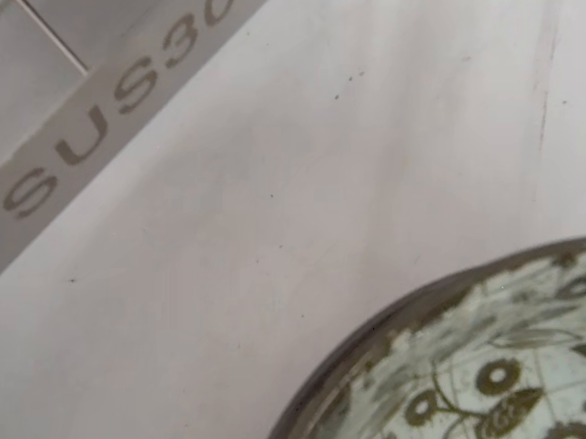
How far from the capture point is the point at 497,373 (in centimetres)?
11.7

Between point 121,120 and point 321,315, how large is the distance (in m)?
0.072

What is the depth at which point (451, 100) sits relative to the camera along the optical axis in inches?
6.84

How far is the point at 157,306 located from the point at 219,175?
3.6 cm

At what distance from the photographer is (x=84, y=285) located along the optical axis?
153 millimetres

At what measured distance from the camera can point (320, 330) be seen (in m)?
0.157

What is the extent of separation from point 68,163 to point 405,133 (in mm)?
95

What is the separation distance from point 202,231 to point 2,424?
67mm

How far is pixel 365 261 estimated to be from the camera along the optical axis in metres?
0.162

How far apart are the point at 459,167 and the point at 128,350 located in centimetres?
9.8

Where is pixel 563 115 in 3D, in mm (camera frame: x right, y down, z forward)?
(73, -26, 176)

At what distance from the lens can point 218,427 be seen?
15.0cm

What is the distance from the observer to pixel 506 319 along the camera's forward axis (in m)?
0.106

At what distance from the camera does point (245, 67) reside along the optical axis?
0.169 m

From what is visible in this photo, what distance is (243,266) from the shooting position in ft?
0.519

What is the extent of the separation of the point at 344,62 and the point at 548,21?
0.195 feet

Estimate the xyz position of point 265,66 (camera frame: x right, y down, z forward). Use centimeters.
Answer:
(-0.8, -3.9, 17.0)

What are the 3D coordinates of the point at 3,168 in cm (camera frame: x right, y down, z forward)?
(-4.4, -0.7, 9.0)
